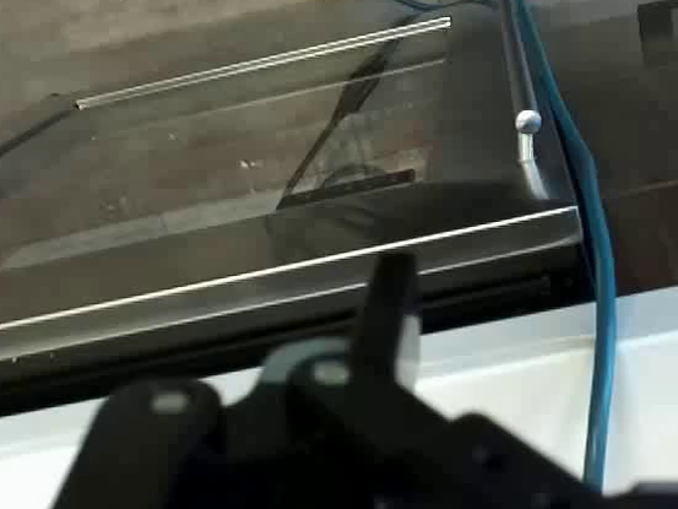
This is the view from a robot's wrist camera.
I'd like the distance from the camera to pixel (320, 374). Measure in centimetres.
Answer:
Approximately 11.7 cm
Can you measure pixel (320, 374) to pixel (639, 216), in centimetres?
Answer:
Approximately 45.7 cm
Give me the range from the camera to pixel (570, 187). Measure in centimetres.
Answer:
Approximately 45.5 cm
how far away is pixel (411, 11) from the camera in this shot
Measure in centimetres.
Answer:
Approximately 113.8 cm
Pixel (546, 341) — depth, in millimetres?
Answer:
Approximately 388 mm
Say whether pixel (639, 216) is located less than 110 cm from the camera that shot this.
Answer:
Yes
